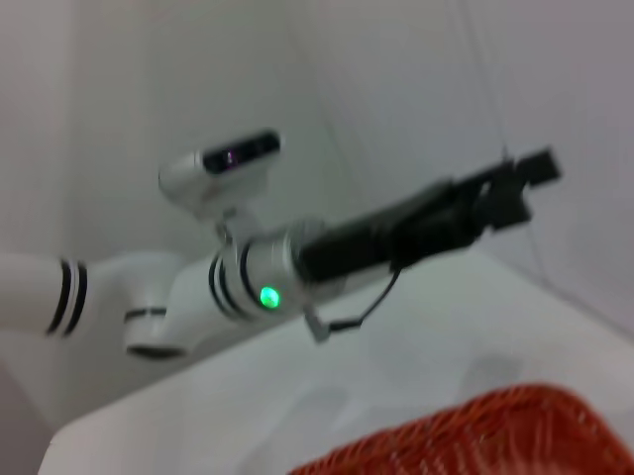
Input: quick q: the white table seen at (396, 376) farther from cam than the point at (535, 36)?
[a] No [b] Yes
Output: [b] Yes
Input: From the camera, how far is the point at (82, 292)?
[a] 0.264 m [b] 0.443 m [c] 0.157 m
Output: [b] 0.443 m
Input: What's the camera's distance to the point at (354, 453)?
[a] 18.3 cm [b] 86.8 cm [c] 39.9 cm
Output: [c] 39.9 cm
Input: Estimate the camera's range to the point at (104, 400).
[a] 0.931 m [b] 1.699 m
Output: [a] 0.931 m
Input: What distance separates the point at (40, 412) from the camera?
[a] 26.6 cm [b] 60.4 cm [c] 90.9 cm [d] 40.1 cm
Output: [c] 90.9 cm
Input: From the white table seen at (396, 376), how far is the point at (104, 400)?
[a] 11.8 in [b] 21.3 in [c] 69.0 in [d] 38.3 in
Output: [b] 21.3 in
